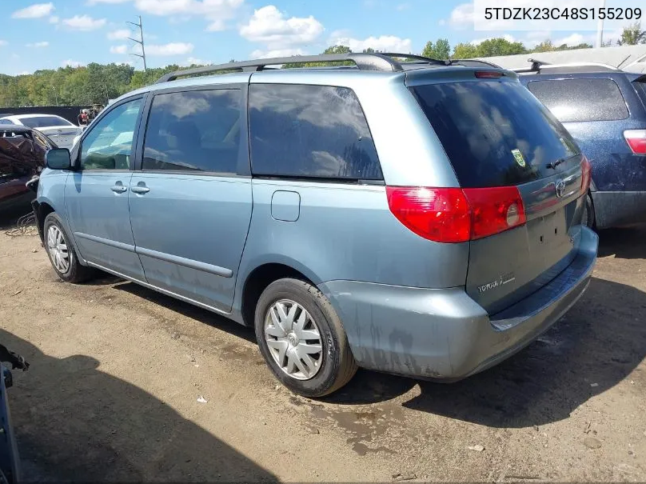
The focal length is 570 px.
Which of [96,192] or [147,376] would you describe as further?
[96,192]

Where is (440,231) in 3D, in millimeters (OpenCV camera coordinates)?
(545, -48, 2644)

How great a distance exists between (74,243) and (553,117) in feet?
13.8

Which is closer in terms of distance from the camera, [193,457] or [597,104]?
[193,457]

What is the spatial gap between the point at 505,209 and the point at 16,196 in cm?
831

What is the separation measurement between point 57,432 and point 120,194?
190cm

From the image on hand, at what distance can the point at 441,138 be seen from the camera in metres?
2.75

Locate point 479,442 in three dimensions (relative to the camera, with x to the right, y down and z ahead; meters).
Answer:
(0.81, 1.03, 2.93)

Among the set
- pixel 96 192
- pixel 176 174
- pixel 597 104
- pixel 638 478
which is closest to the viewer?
pixel 638 478

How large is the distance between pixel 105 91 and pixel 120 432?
82.8 metres

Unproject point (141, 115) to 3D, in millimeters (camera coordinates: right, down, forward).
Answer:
(-1393, -972, 4374)

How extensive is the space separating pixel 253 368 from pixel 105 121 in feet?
8.50

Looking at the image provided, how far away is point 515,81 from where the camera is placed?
11.8 feet

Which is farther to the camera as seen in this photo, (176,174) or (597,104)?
(597,104)

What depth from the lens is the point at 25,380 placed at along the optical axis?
12.4 ft

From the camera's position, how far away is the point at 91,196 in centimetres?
479

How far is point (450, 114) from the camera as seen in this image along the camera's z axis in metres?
2.88

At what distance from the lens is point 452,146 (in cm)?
276

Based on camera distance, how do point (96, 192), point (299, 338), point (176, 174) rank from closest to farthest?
point (299, 338) → point (176, 174) → point (96, 192)

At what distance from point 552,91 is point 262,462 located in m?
5.28

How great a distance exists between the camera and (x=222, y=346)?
4175 millimetres

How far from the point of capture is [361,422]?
10.4 ft

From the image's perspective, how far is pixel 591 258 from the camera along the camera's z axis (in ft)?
12.0
